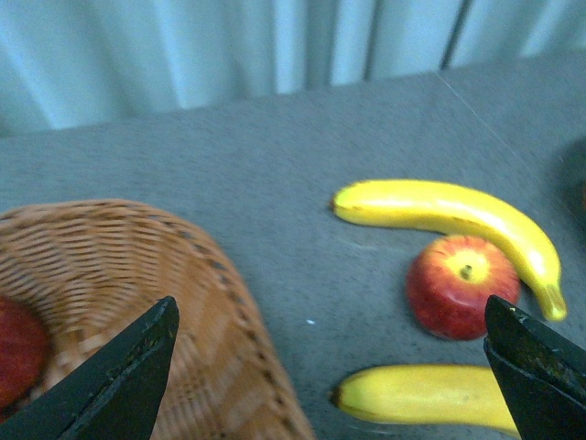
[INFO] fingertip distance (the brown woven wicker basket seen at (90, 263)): 22.7 centimetres
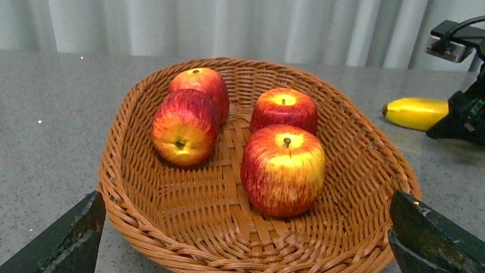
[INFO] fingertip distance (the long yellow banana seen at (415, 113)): 43.3 centimetres
